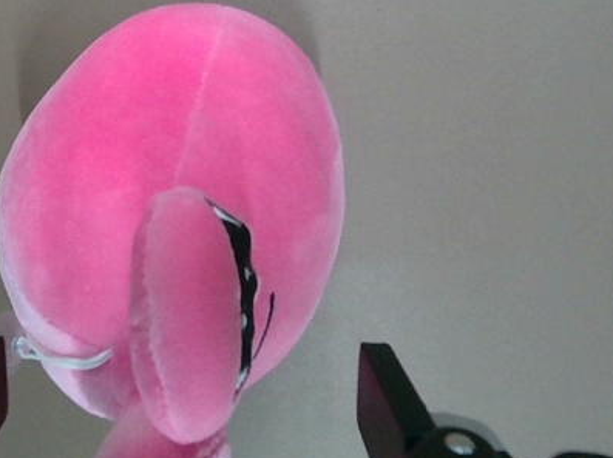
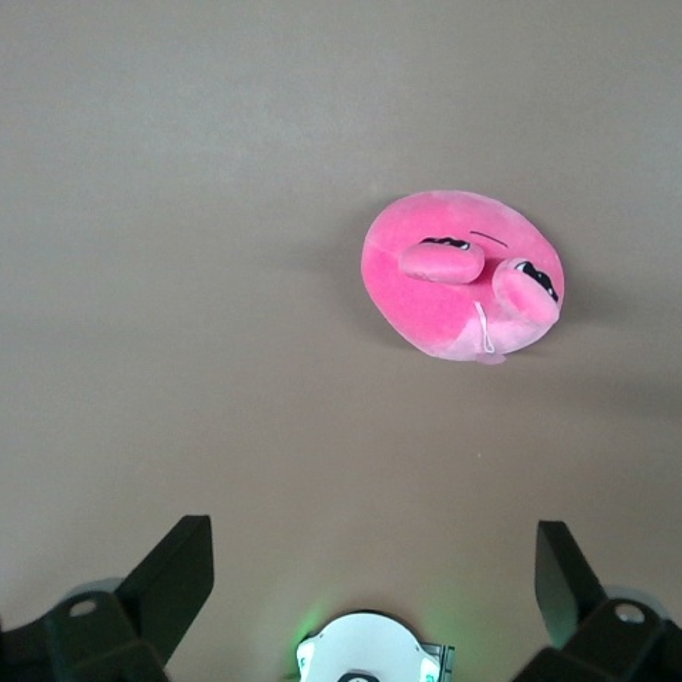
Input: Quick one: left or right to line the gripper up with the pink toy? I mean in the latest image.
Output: right
